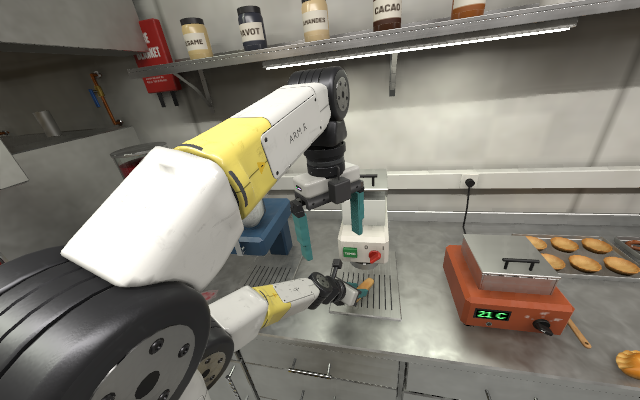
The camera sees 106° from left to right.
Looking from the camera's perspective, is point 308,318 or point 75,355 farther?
point 308,318

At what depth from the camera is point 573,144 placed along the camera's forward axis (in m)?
0.983

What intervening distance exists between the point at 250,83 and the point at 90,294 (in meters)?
1.192

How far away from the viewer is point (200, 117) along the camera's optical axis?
127.1 cm

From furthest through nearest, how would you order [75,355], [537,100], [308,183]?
[537,100] → [308,183] → [75,355]

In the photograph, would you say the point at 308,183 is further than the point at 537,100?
No

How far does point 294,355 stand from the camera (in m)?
0.827

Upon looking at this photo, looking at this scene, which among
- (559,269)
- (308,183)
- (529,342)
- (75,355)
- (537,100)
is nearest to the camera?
(75,355)

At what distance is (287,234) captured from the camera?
1.102 m

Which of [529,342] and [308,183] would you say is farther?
[529,342]

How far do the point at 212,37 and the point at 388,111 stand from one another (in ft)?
2.775

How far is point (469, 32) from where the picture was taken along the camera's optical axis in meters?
0.690

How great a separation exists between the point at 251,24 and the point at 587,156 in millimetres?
1411

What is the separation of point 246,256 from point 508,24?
1245 millimetres

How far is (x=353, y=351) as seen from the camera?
2.411ft

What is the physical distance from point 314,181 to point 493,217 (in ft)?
3.847

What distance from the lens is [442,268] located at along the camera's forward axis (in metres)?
0.969

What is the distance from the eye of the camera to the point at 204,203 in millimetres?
157

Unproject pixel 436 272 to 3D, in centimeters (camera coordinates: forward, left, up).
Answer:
(95.3, -45.7, -28.5)

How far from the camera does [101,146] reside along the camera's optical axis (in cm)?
115.8

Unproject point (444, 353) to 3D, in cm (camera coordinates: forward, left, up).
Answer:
(68.7, -35.2, -43.4)

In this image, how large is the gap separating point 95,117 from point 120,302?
1.840 metres

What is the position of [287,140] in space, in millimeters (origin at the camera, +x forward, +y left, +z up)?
(244, 33, 60)
